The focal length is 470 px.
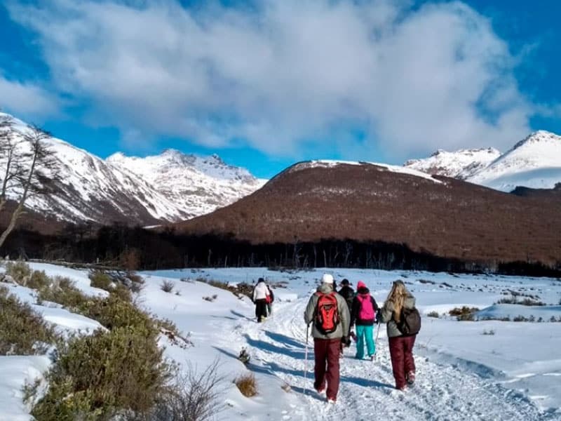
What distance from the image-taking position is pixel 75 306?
9.13 m

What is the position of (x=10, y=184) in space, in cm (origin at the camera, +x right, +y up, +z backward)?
(-1227, 116, -2120)

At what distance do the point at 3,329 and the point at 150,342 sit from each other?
5.56 feet

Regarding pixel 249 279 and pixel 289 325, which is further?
pixel 249 279

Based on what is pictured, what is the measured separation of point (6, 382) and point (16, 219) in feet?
63.3

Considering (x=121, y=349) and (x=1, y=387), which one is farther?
(x=121, y=349)

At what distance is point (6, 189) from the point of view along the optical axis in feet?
66.5

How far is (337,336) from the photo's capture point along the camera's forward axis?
24.5 ft

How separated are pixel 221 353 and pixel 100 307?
268 cm

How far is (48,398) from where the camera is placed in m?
3.97

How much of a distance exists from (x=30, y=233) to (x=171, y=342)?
7893 centimetres

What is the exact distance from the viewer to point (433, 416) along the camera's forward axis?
20.0ft

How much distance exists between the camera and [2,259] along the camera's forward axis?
41.1ft

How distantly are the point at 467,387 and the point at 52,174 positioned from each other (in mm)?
20779

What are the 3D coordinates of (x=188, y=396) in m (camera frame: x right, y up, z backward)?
(-0.99, -2.00, -5.02)

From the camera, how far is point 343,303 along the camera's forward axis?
7.66 metres

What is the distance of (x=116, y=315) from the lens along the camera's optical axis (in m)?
8.00

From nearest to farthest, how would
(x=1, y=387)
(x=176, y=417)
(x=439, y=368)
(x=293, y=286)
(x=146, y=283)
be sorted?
1. (x=1, y=387)
2. (x=176, y=417)
3. (x=439, y=368)
4. (x=146, y=283)
5. (x=293, y=286)

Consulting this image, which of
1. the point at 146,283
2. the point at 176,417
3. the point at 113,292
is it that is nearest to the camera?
the point at 176,417

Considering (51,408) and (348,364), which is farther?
(348,364)

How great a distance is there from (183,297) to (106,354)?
57.8 feet

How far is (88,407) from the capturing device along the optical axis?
3.89 meters

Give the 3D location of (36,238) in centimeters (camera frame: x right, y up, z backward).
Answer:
(-3767, -438, -7181)
